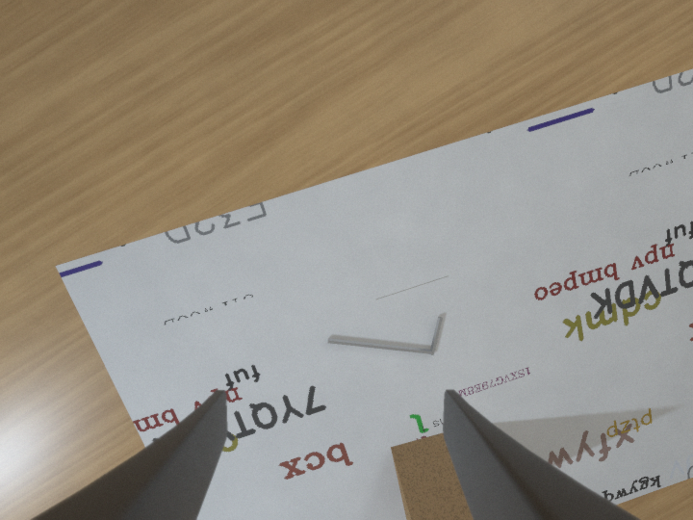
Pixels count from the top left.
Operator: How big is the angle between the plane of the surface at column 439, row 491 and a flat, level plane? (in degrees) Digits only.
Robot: 55
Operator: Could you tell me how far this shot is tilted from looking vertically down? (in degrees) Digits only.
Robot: 17
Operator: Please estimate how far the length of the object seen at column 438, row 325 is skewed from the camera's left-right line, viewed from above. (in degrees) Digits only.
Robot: 10
